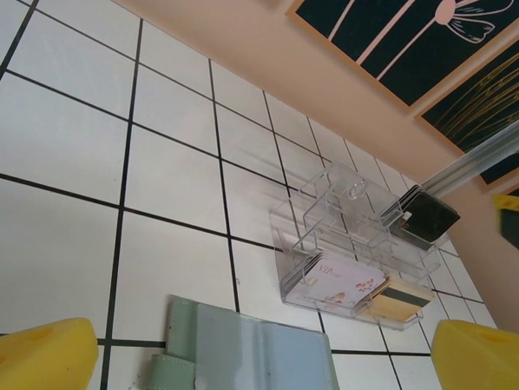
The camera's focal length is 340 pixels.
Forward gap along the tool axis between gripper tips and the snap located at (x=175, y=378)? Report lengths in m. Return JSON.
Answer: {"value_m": 0.071}
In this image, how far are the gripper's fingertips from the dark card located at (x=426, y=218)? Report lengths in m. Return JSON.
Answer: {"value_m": 0.342}
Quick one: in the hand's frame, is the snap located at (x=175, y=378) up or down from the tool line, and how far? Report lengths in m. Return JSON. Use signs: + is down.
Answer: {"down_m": 0.111}
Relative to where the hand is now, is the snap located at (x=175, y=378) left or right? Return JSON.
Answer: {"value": "left"}
